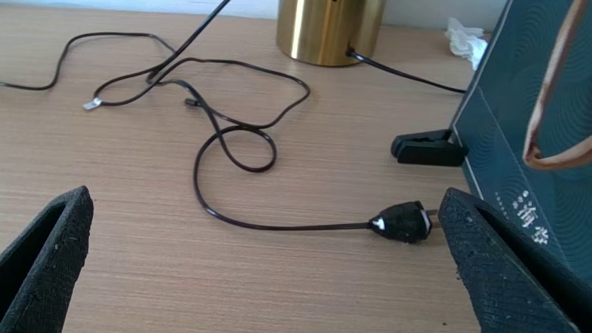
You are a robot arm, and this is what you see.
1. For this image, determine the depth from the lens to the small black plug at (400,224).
35.4 centimetres
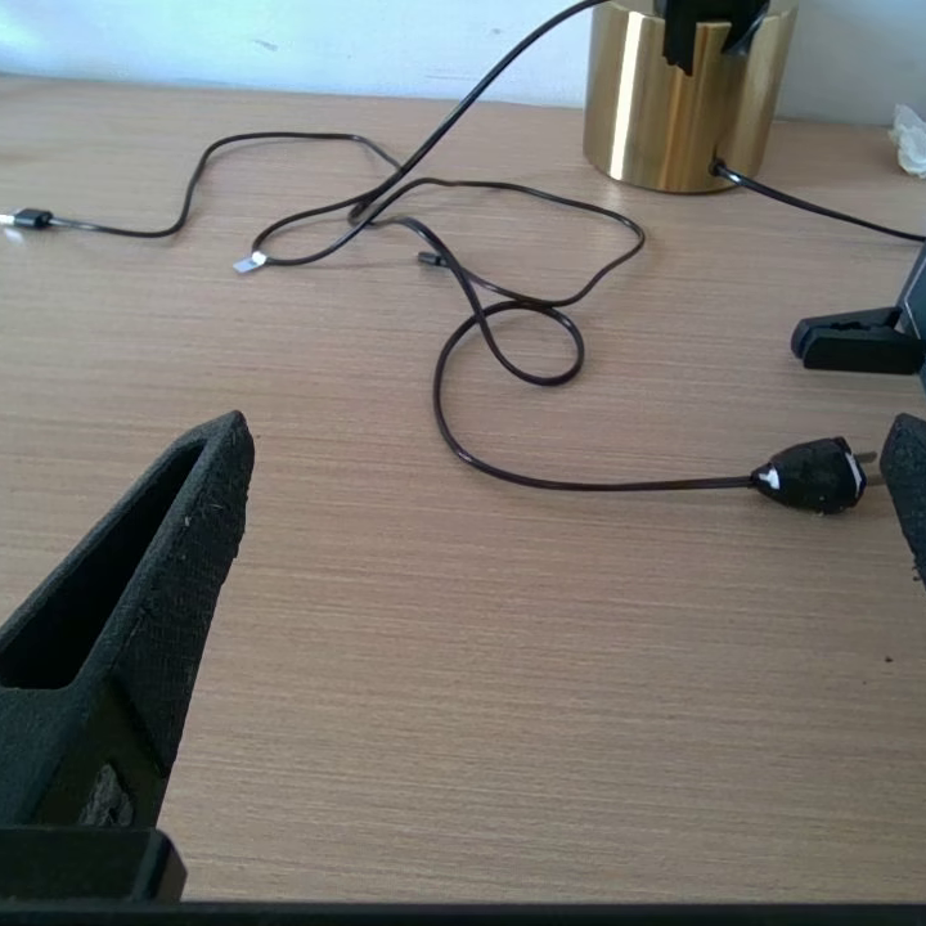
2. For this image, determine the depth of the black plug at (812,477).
35.4 centimetres
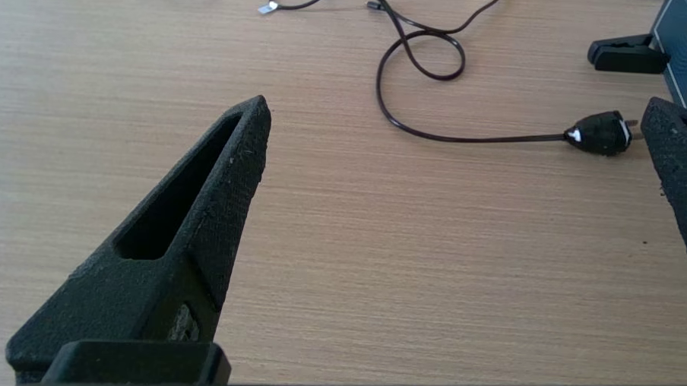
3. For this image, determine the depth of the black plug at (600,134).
35.3 centimetres
